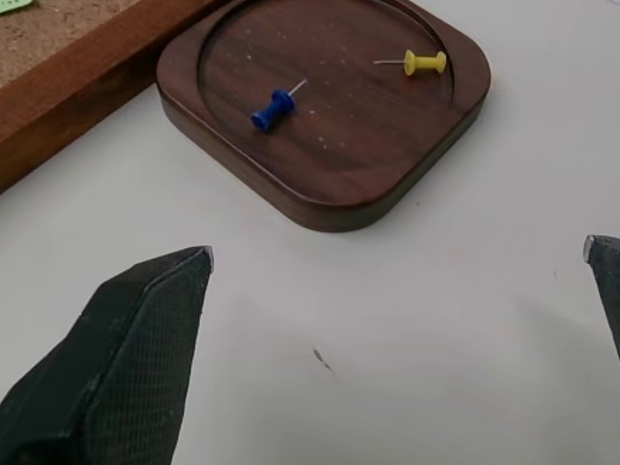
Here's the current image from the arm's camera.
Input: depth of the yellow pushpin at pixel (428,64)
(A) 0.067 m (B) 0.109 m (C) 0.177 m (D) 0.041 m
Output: (C)
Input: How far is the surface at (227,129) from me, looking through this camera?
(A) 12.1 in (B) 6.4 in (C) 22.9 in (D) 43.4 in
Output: (B)
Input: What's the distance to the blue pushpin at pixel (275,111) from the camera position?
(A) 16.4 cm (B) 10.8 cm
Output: (A)
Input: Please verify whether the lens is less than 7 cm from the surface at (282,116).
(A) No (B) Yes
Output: (A)
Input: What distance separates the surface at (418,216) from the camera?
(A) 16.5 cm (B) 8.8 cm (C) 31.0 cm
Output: (A)
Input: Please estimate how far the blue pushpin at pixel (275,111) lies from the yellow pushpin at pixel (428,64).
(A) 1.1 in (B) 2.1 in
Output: (B)
